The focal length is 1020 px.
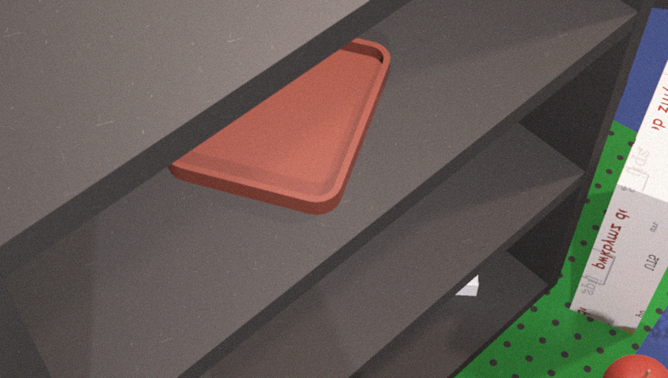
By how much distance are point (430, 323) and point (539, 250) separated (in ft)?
0.39

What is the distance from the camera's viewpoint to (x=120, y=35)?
0.41m

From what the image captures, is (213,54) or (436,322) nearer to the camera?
(213,54)

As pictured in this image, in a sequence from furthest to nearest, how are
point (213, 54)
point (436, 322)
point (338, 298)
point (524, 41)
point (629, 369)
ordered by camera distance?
point (436, 322)
point (629, 369)
point (338, 298)
point (524, 41)
point (213, 54)

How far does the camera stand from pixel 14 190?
1.186 feet

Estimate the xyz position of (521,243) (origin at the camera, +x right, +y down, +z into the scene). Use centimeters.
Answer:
(17.2, 5.0, 93.1)

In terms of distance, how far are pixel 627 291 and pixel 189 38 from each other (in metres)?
0.59

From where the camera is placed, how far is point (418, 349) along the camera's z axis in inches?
35.31

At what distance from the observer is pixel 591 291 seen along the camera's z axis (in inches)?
35.58

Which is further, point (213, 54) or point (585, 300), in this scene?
point (585, 300)

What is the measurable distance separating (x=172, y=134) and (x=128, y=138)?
1.6 centimetres

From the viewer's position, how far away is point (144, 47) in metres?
0.40

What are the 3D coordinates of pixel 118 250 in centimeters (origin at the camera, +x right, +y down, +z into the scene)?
(-11.7, 3.3, 55.0)

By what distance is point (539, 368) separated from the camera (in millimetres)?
904

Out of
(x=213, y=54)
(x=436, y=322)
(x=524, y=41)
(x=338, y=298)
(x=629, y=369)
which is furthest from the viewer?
(x=436, y=322)

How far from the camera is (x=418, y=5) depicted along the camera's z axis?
66.4 cm

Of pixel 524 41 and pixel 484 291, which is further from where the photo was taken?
pixel 484 291

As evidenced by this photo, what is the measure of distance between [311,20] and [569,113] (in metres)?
0.41

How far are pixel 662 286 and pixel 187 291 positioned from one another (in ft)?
1.88

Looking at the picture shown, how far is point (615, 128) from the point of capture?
1.07 m

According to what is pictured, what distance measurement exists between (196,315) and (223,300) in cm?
1.6

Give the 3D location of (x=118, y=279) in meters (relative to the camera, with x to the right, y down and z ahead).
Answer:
(-0.114, 0.048, 0.539)

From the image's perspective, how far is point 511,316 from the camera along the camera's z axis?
36.10 inches
